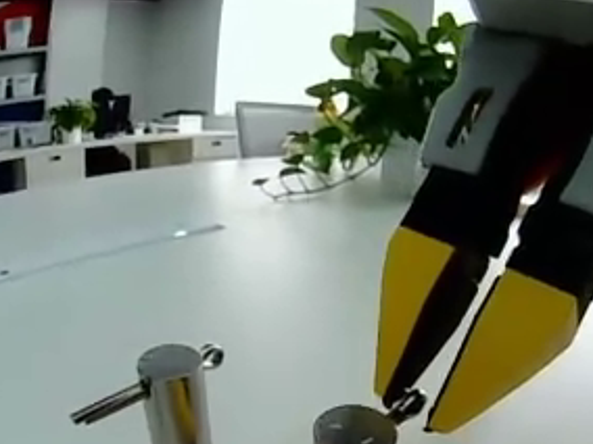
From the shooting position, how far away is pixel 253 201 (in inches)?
26.56

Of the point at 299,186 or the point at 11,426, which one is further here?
the point at 299,186

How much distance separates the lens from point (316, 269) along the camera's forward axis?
38.6cm

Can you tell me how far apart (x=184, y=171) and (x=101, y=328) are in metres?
0.769

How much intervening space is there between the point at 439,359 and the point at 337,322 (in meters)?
0.074

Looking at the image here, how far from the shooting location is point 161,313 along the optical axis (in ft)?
0.945

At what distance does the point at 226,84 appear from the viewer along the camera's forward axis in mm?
4247

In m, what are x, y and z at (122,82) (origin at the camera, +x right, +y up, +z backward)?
(-2.202, 1.867, -5.187)

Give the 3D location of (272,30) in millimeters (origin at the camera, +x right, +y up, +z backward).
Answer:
(-226, 1731, -3701)

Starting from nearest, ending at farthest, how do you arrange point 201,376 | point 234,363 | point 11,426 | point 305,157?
1. point 201,376
2. point 11,426
3. point 234,363
4. point 305,157

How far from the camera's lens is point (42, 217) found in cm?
57.7

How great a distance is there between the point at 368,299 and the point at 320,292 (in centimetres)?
3.7

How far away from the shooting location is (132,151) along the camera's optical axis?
12.953ft

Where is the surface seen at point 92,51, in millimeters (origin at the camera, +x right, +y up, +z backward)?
(-2466, 2207, -4769)

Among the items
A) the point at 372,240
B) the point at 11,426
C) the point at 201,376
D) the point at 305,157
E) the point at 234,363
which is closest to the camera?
the point at 201,376

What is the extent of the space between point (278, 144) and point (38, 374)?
1.597 metres

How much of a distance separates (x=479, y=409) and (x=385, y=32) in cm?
76.9

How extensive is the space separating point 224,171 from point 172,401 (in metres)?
0.927

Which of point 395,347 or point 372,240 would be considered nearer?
point 395,347

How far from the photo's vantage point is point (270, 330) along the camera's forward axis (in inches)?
10.75

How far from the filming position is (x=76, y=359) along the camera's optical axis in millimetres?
226

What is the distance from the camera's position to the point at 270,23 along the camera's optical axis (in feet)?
12.197

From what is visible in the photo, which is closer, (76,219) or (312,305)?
(312,305)
